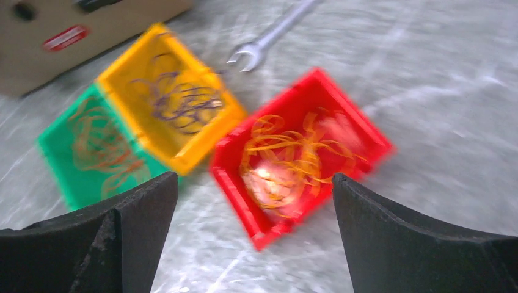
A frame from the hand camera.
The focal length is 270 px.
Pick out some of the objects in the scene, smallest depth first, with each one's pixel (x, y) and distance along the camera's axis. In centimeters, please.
red plastic bin: [345, 123]; 31.7 cm
green plastic bin: [80, 188]; 35.7 cm
metal wrench: [256, 49]; 40.2 cm
yellow plastic bin: [176, 107]; 41.2 cm
cardboard box: [40, 40]; 41.6 cm

